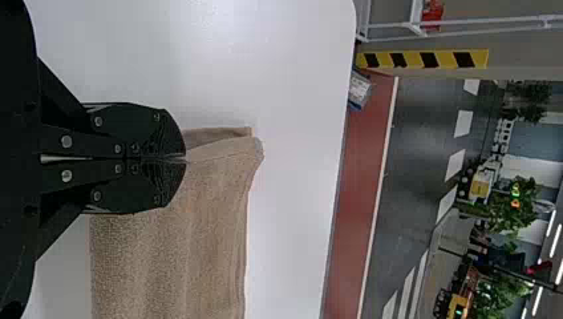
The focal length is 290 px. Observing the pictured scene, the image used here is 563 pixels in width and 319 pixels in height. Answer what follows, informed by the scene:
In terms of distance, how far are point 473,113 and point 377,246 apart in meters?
5.73

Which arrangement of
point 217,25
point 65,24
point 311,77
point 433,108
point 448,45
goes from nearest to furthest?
point 65,24 → point 217,25 → point 311,77 → point 448,45 → point 433,108

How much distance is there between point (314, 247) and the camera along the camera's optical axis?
0.47m

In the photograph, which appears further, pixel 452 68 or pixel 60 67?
pixel 452 68

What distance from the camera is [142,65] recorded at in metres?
0.21

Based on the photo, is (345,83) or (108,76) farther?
(345,83)

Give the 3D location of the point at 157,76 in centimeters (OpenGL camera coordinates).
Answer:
(-9.7, 6.4, -22.3)

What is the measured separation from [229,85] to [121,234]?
15.8 cm

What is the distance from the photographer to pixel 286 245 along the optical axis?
0.41 meters

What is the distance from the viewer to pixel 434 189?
5.33 metres

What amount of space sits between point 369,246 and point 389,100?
5.176ft

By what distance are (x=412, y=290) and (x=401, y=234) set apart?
2.12 m

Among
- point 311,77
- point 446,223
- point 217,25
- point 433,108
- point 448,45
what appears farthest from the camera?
point 446,223

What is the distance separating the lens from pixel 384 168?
3.02 m

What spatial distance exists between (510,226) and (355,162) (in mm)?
7273

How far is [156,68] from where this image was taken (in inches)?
8.68

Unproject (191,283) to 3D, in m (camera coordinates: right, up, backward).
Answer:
(-0.086, -0.120, -0.274)

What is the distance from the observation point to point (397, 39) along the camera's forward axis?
6.031ft

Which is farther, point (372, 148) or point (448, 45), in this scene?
point (372, 148)

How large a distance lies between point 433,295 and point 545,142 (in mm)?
8860

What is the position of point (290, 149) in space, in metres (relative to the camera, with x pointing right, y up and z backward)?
(0.011, 0.011, -0.373)

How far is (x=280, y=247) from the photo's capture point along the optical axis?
1.328 ft

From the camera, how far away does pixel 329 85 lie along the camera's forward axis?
1.345 feet
